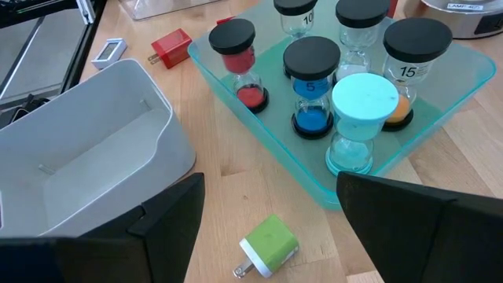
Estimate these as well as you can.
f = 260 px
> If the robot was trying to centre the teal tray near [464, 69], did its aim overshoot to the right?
no
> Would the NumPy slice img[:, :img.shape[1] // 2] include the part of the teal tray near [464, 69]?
no
